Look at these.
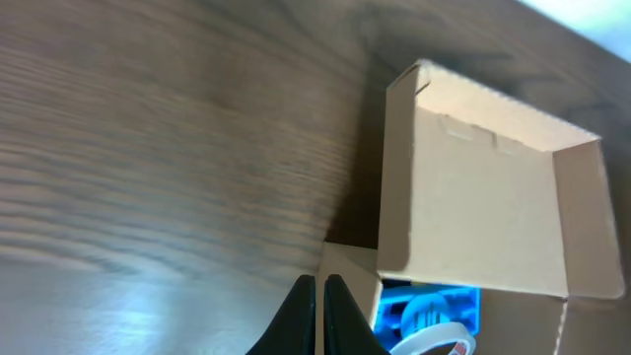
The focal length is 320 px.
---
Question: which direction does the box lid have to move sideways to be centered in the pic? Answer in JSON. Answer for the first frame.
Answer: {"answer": "left"}

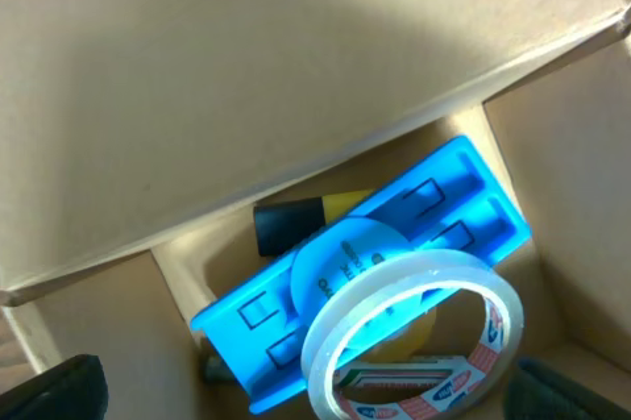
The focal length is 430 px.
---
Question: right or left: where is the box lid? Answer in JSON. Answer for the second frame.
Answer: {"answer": "left"}

